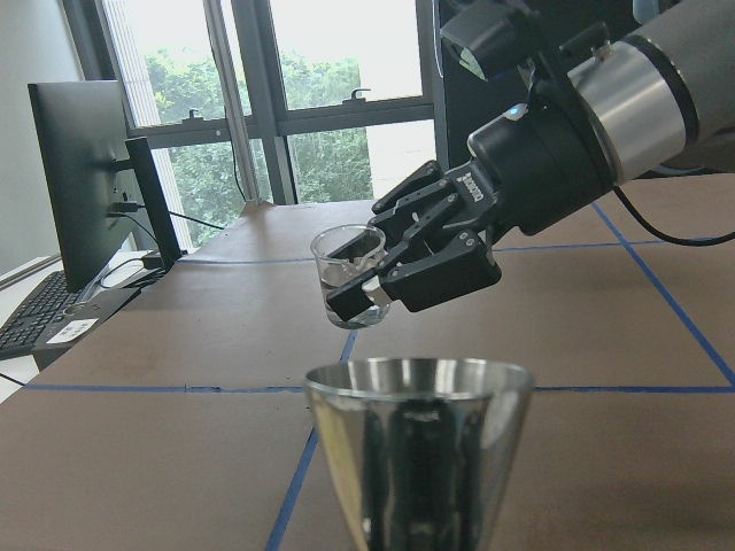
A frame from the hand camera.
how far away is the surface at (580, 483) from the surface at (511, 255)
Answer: 50.3 cm
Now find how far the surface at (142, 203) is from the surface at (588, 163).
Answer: 104.5 cm
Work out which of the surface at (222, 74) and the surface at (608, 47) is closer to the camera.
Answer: The surface at (608, 47)
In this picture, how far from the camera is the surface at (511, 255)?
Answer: 87.8 cm
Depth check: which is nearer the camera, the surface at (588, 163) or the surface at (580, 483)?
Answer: The surface at (588, 163)
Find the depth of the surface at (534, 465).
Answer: 44.5 cm
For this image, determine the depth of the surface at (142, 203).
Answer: 112.8 cm
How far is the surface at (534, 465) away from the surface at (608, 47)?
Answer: 32.7 cm
